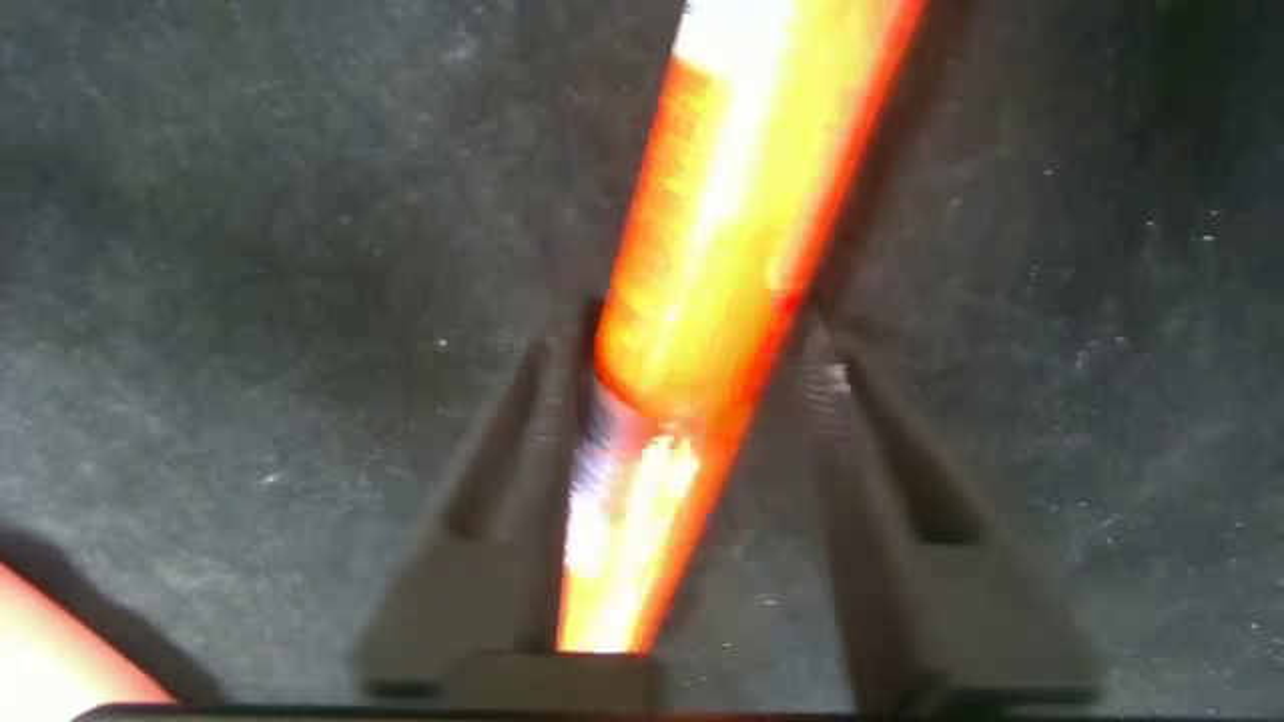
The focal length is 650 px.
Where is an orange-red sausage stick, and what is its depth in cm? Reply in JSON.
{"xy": [783, 67], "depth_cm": 7.9}
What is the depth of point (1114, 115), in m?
0.094
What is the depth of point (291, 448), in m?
0.146
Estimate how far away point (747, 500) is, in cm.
14.1
